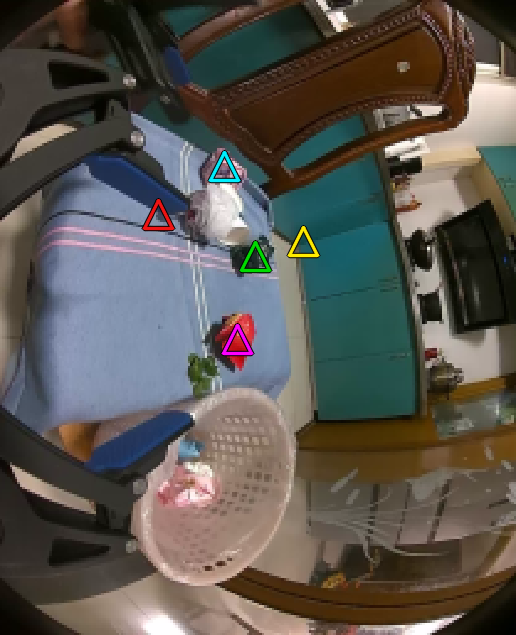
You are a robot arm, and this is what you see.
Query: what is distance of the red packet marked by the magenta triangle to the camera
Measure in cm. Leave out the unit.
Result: 31.1
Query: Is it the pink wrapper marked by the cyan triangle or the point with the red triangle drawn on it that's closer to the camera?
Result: point with the red triangle drawn on it
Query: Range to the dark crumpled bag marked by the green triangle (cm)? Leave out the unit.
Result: 37.5
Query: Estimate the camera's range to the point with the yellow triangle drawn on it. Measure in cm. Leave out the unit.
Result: 164.3
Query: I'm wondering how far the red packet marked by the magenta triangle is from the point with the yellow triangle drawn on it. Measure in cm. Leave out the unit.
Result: 147.9
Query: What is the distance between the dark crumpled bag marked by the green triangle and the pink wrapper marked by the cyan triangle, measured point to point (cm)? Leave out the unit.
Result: 15.8
